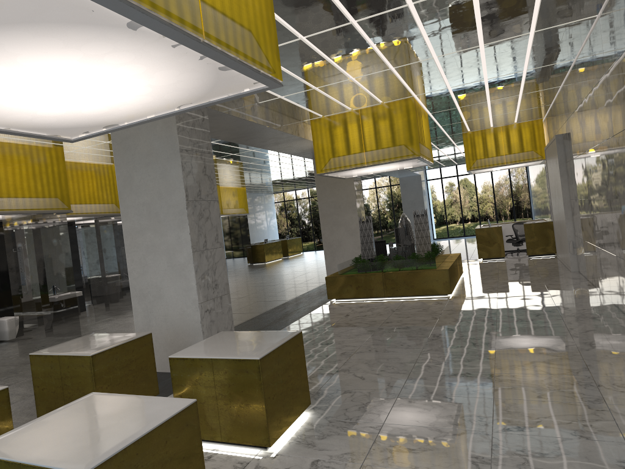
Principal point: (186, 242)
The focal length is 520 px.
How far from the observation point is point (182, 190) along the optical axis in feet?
33.0

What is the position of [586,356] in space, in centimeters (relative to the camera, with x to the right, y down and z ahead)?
(641, 182, 835)

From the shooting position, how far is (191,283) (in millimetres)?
10102

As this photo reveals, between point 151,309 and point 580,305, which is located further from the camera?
point 580,305

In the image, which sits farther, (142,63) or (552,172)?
(552,172)

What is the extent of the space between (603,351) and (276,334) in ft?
18.6

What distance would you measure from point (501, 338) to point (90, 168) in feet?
46.8

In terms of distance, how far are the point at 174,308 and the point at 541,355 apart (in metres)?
6.38

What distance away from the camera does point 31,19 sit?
3.32 metres

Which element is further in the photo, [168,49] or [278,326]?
[278,326]

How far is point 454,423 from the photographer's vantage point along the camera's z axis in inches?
251

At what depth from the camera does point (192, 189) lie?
33.8ft

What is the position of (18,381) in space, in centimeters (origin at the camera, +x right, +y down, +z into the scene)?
(-365, 301, 1130)

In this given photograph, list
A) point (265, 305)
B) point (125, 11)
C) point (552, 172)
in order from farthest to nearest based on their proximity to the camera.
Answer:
point (552, 172) > point (265, 305) > point (125, 11)

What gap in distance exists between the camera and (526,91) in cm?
1615

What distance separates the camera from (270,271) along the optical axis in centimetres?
3191

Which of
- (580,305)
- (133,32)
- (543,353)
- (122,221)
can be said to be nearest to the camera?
(133,32)

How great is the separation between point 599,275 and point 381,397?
9.75 meters

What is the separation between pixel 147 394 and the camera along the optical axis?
8474 millimetres

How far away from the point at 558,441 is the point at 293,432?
286cm

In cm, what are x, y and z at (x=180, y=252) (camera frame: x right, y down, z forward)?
(-11, 20, 1018)

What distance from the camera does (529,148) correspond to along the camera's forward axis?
893 inches

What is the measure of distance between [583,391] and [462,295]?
8936mm
